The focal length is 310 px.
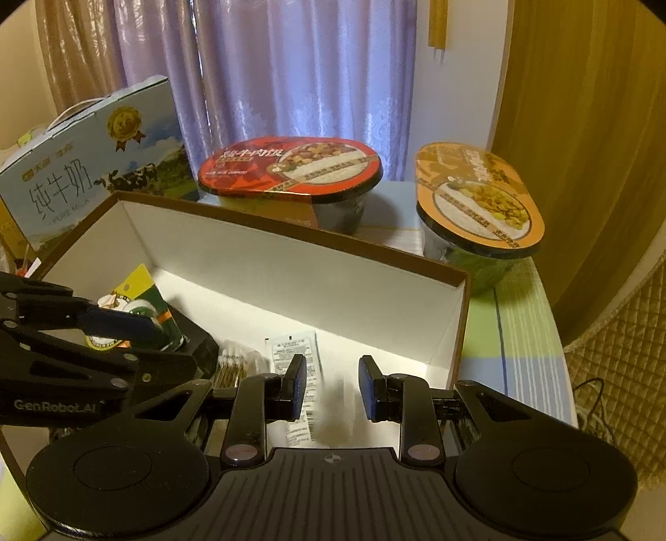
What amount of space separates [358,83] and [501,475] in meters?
1.25

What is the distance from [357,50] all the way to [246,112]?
1.735ft

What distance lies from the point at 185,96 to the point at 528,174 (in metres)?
1.32

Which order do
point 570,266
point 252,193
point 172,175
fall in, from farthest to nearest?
point 570,266, point 172,175, point 252,193

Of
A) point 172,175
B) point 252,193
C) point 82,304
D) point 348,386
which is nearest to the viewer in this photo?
point 82,304

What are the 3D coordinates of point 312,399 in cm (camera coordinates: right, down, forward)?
(-1.5, 8.6, 22.8)

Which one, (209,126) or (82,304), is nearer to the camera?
(82,304)

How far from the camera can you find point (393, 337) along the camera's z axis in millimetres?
246

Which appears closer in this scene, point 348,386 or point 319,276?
point 319,276

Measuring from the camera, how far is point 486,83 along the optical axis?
35.5 cm

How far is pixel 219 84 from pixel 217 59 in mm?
115

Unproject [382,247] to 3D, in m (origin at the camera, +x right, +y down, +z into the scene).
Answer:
(0.031, -0.024, 0.186)

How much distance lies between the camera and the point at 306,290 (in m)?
0.25

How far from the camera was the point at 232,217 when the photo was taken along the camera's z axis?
0.731 ft

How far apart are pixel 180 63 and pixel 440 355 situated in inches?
55.49

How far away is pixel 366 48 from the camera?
87.8cm

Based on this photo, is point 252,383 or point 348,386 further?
point 348,386

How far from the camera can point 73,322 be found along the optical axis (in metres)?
0.14

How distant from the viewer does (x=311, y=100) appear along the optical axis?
1.08 m

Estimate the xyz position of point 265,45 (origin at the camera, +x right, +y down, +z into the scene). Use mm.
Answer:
(-261, -957, 932)

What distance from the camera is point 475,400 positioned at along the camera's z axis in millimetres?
75

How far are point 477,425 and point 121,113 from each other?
0.45m

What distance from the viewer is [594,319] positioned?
0.60 m
